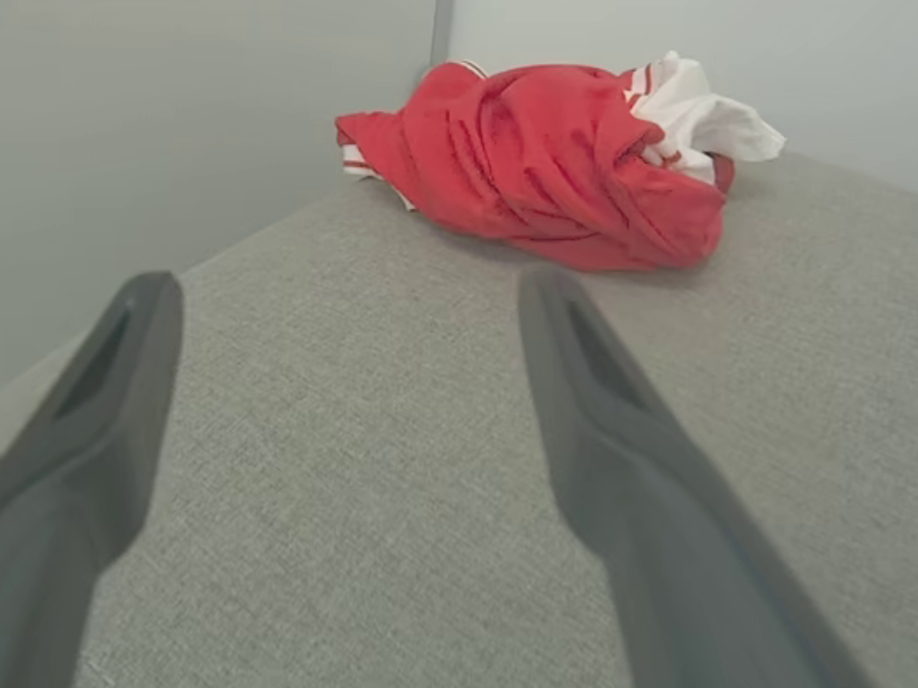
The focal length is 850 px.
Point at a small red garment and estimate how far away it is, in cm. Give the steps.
Location: (506, 152)
Opposite edges: (514, 244), (552, 67)
Span in the image = sqrt((552 - 514)^2 + (244 - 67)^2) = 181 px
Real span: about 8.3 cm
Depth = focal length * real span / span in the image = 850 * 8.3 / 181 = 39.0 cm
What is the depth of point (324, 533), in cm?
26.5
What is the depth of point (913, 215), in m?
0.437
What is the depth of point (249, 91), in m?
0.734
